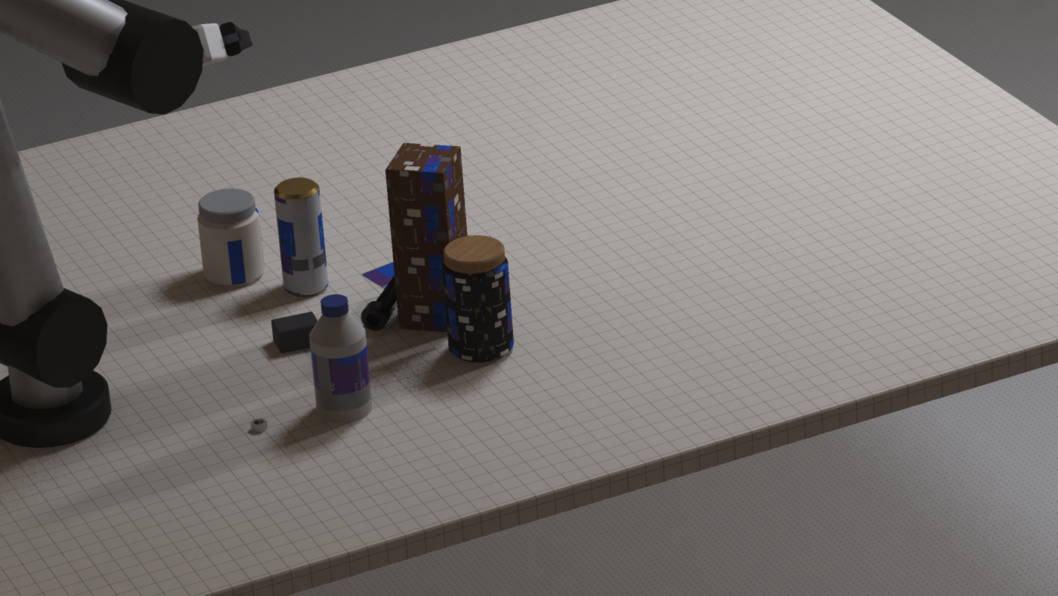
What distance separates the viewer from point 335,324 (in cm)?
423.1

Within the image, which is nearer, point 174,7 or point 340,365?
point 340,365

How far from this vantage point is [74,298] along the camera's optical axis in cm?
421.7

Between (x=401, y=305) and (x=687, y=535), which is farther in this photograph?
(x=687, y=535)

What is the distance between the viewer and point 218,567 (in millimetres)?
4020

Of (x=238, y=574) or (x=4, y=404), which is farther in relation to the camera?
(x=4, y=404)

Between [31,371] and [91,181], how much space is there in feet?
2.194

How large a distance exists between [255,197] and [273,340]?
0.382m

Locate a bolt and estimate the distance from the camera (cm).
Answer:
[379, 308], 444.4 cm

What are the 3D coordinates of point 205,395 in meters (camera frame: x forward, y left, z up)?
(4.347, 0.364, -0.110)

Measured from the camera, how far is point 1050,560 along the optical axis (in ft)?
18.060

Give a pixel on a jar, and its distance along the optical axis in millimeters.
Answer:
(230,237), 4540 millimeters

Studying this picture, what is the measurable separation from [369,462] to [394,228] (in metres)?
0.328

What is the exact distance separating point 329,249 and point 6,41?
2.848 meters

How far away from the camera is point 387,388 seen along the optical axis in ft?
14.226

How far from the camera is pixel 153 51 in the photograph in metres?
4.062

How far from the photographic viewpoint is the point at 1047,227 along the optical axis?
458.3cm

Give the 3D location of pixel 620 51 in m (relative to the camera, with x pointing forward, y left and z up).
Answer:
(5.103, -0.121, 0.325)

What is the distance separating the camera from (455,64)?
509.9 centimetres
